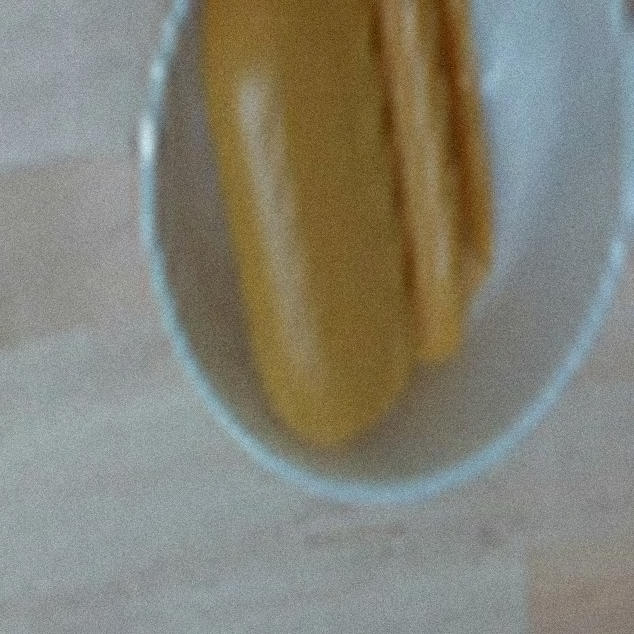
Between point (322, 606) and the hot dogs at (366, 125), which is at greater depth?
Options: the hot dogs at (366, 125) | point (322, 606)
point (322, 606)
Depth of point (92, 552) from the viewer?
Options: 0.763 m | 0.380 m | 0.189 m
0.380 m
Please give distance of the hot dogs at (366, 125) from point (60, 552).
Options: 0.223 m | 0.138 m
0.138 m
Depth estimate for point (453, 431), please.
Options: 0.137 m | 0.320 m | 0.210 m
0.320 m
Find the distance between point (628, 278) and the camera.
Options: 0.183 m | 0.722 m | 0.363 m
0.363 m
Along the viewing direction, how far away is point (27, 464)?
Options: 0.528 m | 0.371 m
0.371 m
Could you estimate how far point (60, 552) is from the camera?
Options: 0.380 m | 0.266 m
0.380 m
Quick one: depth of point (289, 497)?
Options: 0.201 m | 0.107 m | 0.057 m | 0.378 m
0.378 m
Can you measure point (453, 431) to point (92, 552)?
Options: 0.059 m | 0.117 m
0.117 m
